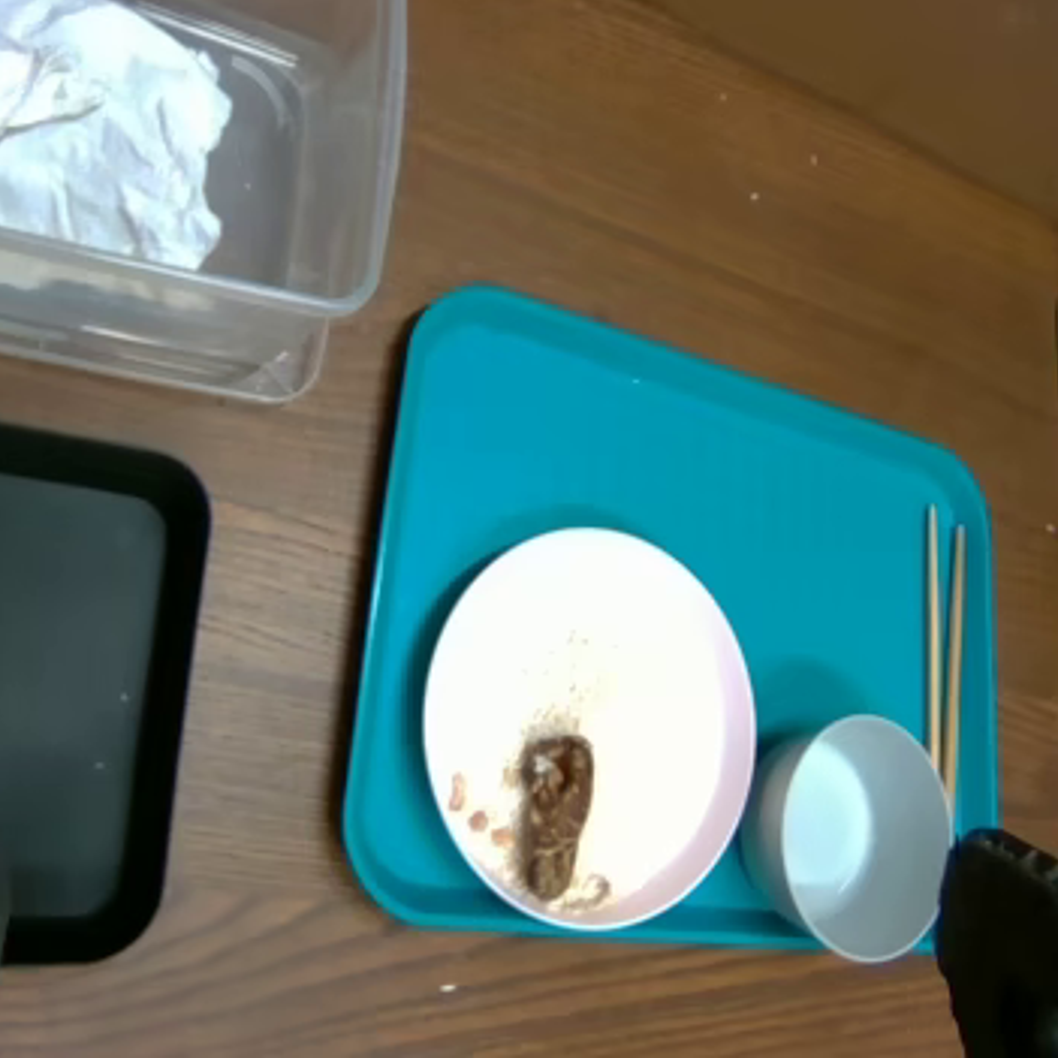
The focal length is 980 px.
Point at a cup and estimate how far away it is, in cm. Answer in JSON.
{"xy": [845, 827], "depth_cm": 53.6}
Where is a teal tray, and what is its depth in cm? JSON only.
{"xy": [571, 426], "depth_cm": 51.7}
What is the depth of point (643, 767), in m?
0.485
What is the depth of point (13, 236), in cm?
31.7
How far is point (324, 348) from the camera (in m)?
0.462
